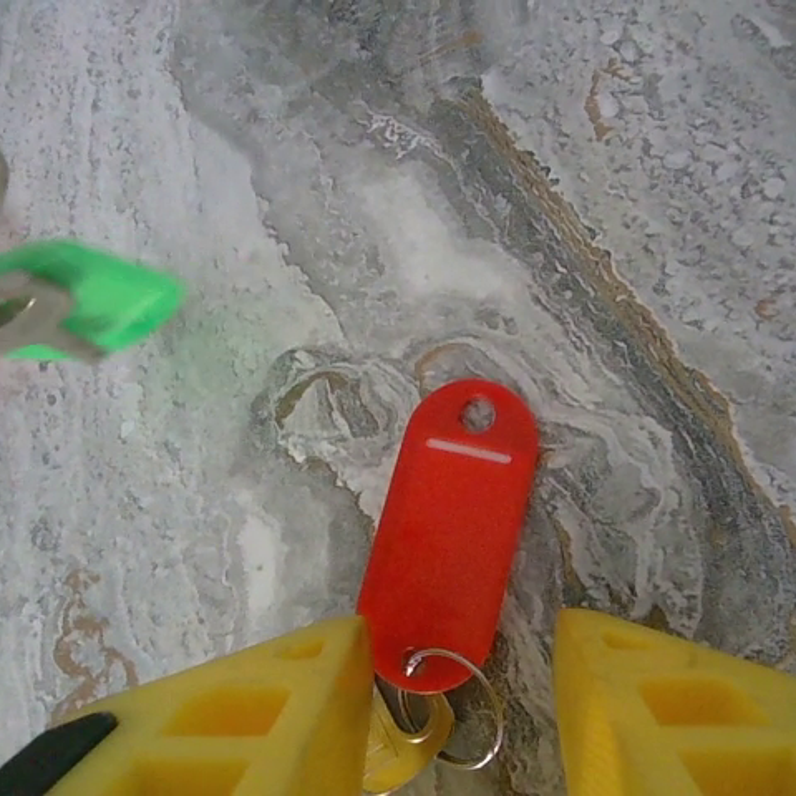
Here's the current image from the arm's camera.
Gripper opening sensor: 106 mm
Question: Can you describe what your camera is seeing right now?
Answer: A red plastic tag with a metal ring and a brass-coloured key lies on a grey and white marbled surface, close to two yellow gripper fingers. At the left edge there is a blurry bright green object with a metallic-looking part, only partly in view.

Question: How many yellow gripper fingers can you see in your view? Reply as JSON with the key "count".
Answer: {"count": 2}

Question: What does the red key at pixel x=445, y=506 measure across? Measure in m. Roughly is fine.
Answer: 0.02

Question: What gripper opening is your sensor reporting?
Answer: 106 mm

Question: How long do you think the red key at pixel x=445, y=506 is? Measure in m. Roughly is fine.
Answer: 0.05

